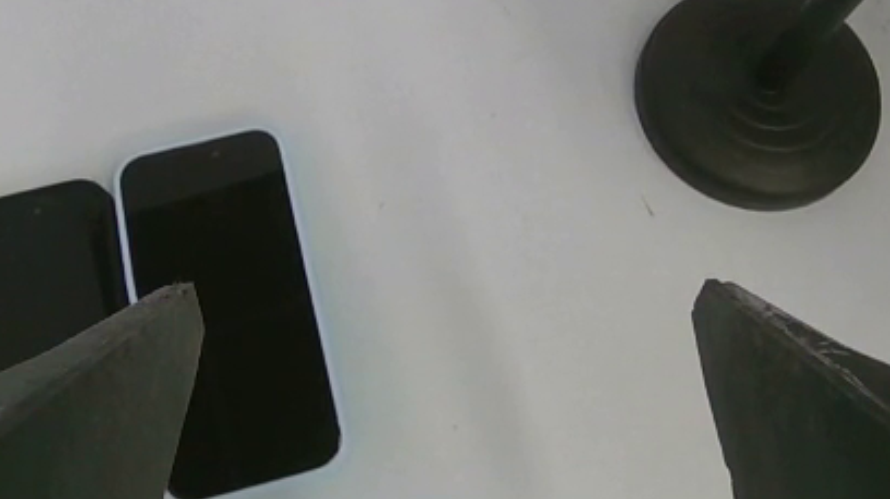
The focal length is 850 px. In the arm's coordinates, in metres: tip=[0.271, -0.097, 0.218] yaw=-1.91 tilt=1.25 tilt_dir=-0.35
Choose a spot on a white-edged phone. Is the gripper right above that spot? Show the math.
White-edged phone: pixel (230, 312)
Spot straight below the gripper: (440, 416)
Offset right in the image ≈ -0.085 m
Offset up in the image ≈ 0.041 m
Image right, in the arm's axes = (cos(yaw), sin(yaw)) = (cos(-1.91), sin(-1.91)) = (-0.333, -0.943)
Image up, in the arm's axes = (-sin(yaw), cos(yaw)) = (0.943, -0.333)
Move = offset right · image right + offset up · image up = -0.085 · (-0.333, -0.943) + 0.041 · (0.943, -0.333) = (0.067, 0.067) m
Target = tip + move = (0.271, -0.097) + (0.067, 0.067) = (0.338, -0.030) m
Distance to move = √(0.067² + 0.067²) = 0.095 m
Lined up (within 0.02 m)? 0.095 ≥ 0.02, so no
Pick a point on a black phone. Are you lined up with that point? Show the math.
Black phone: pixel (18, 280)
Spot straight below the gripper: (440, 416)
Offset right in the image ≈ -0.174 m
Offset up in the image ≈ 0.053 m
Image right, in the arm's axes = (cos(yaw), sin(yaw)) = (cos(-1.91), sin(-1.91)) = (-0.333, -0.943)
Image up, in the arm's axes = (-sin(yaw), cos(yaw)) = (0.943, -0.333)
Move = offset right · image right + offset up · image up = -0.174 · (-0.333, -0.943) + 0.053 · (0.943, -0.333) = (0.108, 0.146) m
Target = tip + move = (0.271, -0.097) + (0.108, 0.146) = (0.379, 0.049) m
Distance to move = √(0.108² + 0.146²) = 0.182 m
Lined up (within 0.02 m)? 0.182 ≥ 0.02, so no
